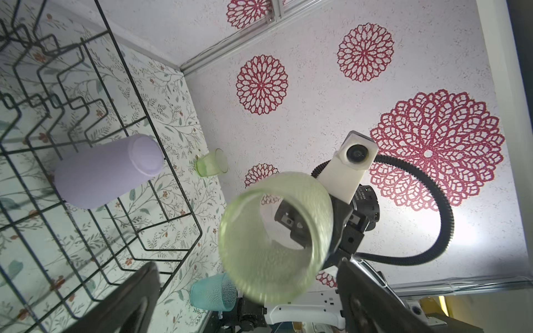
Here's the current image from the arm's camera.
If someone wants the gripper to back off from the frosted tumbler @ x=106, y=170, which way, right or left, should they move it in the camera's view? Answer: right
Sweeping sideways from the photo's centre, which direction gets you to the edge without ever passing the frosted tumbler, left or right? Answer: right
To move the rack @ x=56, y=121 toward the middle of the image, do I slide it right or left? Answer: right
